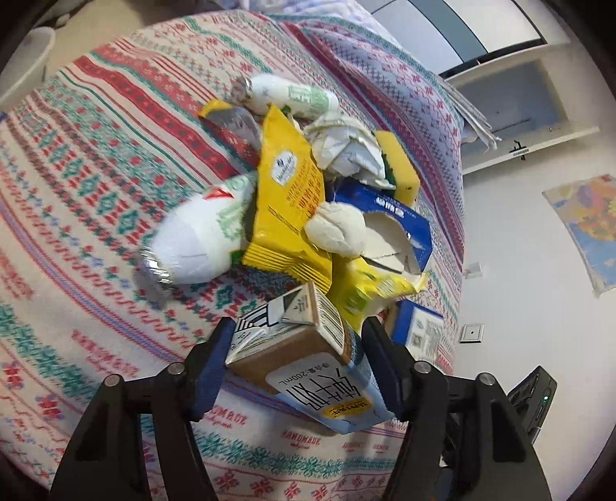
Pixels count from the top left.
Prompt: Report the depth value at pixel (313,227).
A: 86 mm B: 122 mm
Response: B

Prompt: Please tell me the depth of pixel (197,336) as seen from the camera.
A: 115 mm B: 80 mm
Response: A

Prompt: I'm wondering how far pixel (454,120) is from pixel (313,227).
A: 219 mm B: 131 mm C: 365 mm
Response: C

Prompt: Is pixel (224,448) more distant from the camera than 80 mm?
A: No B: Yes
Response: B

